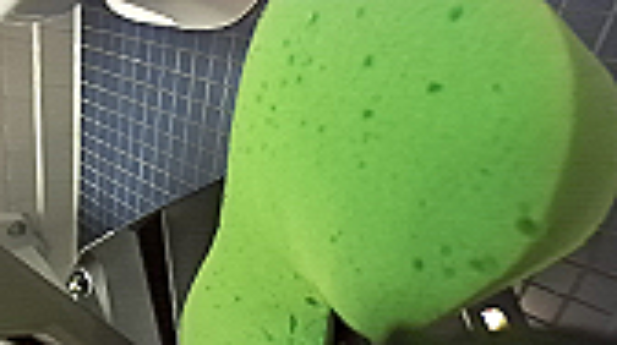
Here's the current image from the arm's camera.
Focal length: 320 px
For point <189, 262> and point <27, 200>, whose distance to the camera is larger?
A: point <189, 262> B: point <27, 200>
B

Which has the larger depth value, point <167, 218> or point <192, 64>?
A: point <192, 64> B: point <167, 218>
A

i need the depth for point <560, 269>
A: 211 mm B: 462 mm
B

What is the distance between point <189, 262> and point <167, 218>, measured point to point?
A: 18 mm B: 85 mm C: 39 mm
B

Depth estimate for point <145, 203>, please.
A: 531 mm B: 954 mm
B

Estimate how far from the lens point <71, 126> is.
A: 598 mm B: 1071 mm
B

